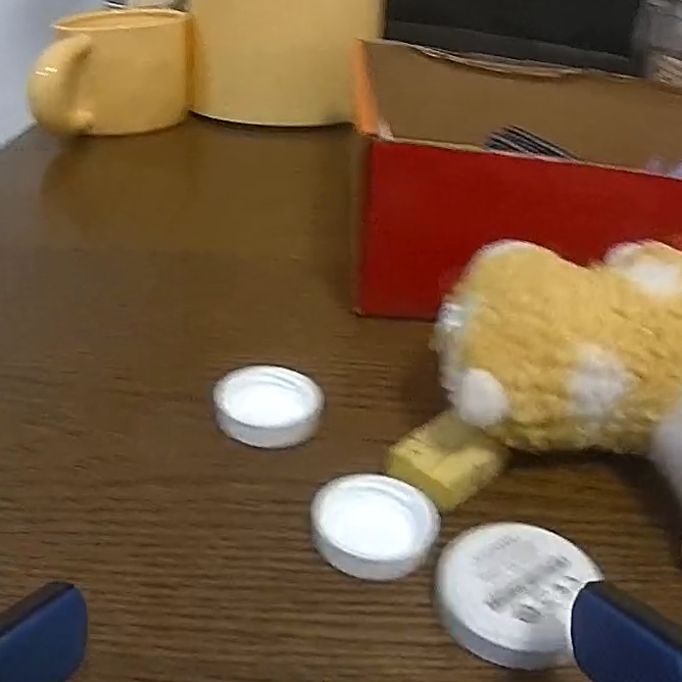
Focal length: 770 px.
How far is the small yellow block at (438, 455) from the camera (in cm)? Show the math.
Real size ≈ 2.6 cm
Edge pixels: (407, 433), (483, 487)
Size in the image = √((483 - 407)² + (487 - 433)²) = 93 px
Distance from the camera = focal length · real size / size in the image = 770 · 2.6 / 93 = 21.5 cm
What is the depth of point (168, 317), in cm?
28.6
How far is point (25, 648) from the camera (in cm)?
10.9
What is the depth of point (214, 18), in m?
0.464
